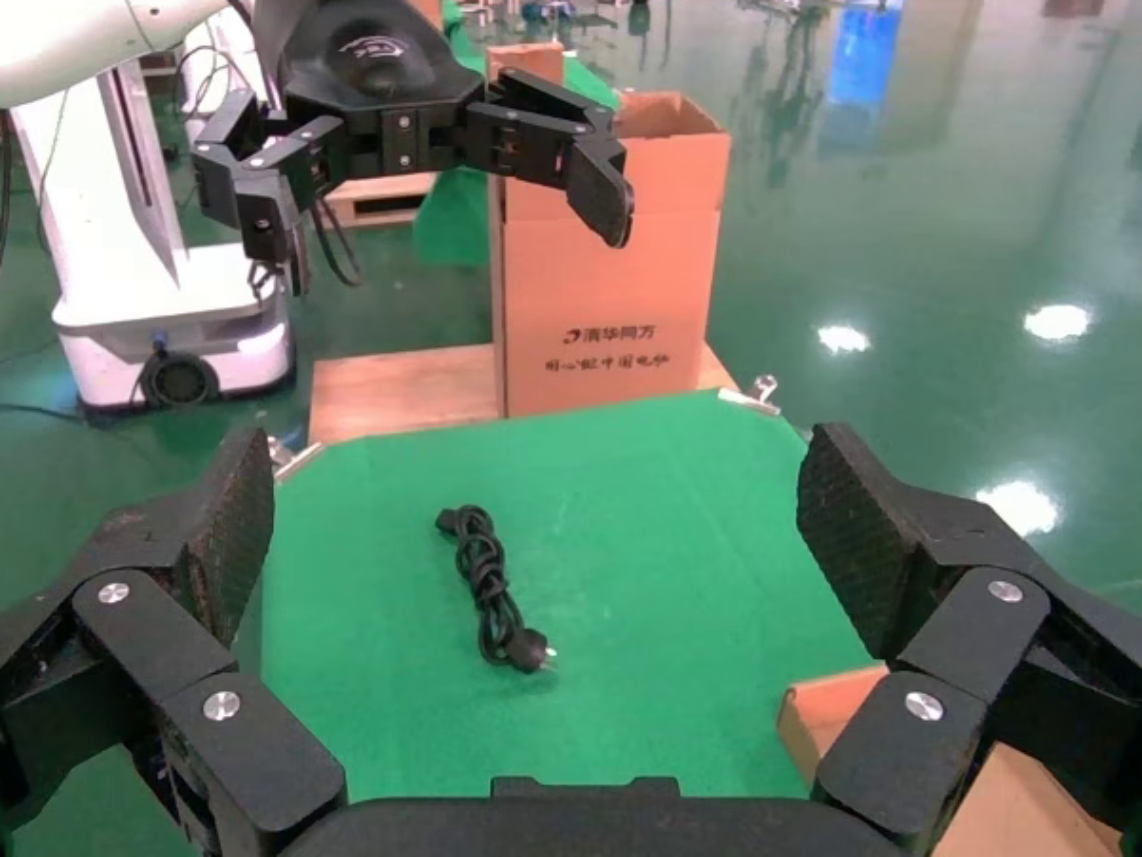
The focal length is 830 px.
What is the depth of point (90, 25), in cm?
81.2
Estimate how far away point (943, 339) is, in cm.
212.5
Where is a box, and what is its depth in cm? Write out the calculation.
Location: (597, 304)
Edge pixels: (493, 258), (715, 248)
Size in pixels = √((715 − 493)² + (258 − 248)²) = 222 px
Actual size ≈ 41.4 cm
Distance = focal length × actual size ÷ size in pixels = 830 × 41.4 ÷ 222 = 154.8 cm
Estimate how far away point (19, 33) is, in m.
0.783
